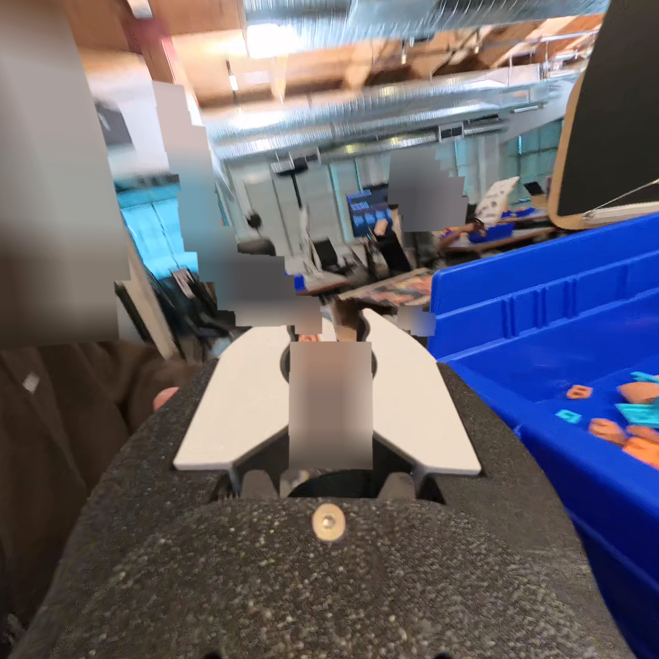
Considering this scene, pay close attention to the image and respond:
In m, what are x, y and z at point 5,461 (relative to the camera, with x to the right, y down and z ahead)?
(-0.218, 0.089, 0.186)

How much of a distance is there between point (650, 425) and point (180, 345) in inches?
164.79

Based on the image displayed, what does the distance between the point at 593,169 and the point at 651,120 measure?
0.06 metres

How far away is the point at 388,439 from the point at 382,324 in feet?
0.18

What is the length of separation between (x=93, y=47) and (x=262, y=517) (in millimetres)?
3813

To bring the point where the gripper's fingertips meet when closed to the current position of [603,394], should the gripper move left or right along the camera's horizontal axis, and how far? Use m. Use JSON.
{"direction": "right", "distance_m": 0.175}

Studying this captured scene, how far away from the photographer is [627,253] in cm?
17.9

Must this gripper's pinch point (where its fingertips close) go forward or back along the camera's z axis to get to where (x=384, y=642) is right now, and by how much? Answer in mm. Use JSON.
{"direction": "back", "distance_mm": 107}

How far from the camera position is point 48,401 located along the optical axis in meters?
0.24

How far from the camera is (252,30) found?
207.1 cm

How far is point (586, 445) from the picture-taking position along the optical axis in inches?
3.59

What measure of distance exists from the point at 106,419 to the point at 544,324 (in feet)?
1.33

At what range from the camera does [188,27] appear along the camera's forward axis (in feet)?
7.86

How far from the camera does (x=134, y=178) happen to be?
157.08 inches

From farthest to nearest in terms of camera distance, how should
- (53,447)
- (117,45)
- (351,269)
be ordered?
(351,269), (117,45), (53,447)

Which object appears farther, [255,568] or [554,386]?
[554,386]

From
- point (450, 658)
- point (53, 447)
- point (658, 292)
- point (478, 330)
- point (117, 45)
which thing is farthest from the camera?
point (117, 45)

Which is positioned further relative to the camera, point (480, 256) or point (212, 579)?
point (480, 256)

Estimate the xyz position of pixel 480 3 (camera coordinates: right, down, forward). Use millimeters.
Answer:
(1276, -2759, 2338)

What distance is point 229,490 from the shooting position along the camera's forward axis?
0.06 metres

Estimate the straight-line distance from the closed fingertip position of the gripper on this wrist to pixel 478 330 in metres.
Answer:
0.09

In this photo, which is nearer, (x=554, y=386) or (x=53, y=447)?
(x=554, y=386)

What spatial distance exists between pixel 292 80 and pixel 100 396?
528.6cm

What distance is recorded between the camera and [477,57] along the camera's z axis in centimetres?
445.0

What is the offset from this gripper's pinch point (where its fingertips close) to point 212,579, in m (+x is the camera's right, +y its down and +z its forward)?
(-0.018, 0.047, -0.102)

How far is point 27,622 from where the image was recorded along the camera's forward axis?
0.583ft

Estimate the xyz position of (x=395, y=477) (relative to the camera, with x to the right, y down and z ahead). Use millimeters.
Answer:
(14, 32, 60)
